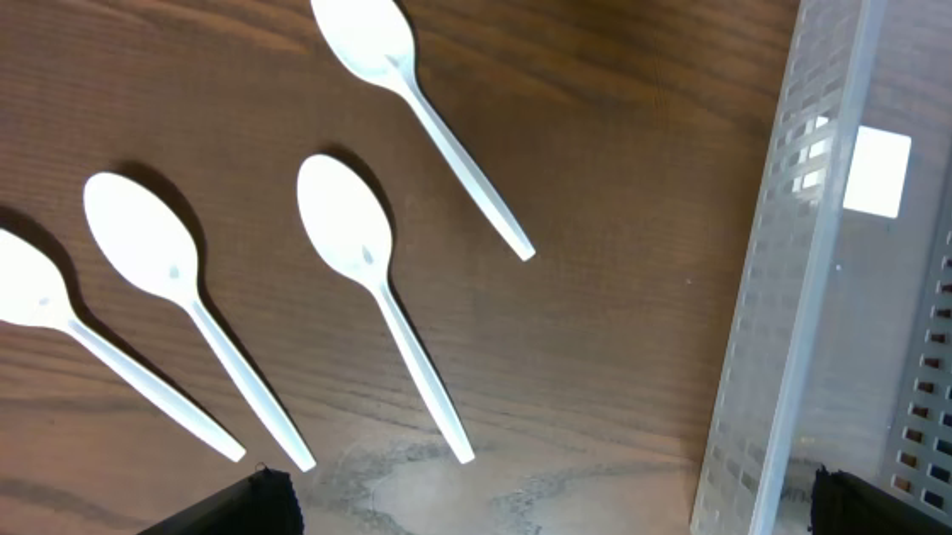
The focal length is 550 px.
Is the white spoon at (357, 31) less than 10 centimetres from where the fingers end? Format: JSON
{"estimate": false}

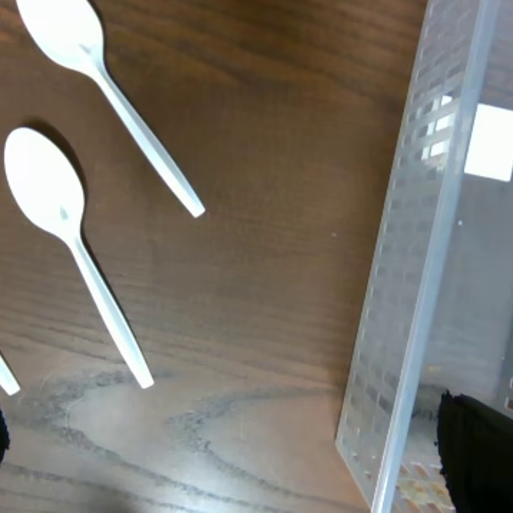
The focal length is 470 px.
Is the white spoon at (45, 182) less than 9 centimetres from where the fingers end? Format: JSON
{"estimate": false}

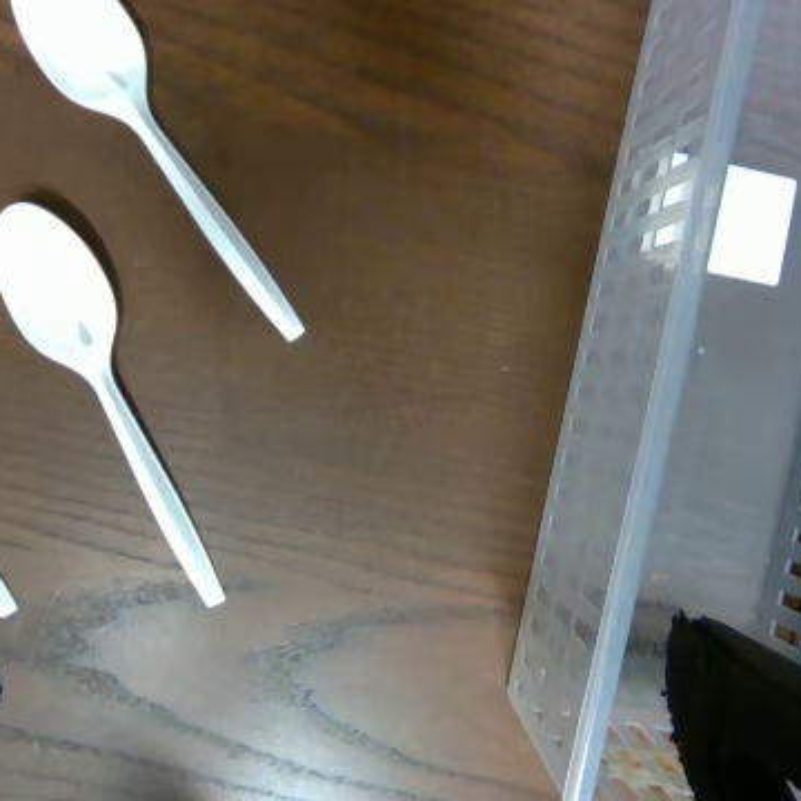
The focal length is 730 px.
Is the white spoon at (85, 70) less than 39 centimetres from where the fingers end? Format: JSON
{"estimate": true}

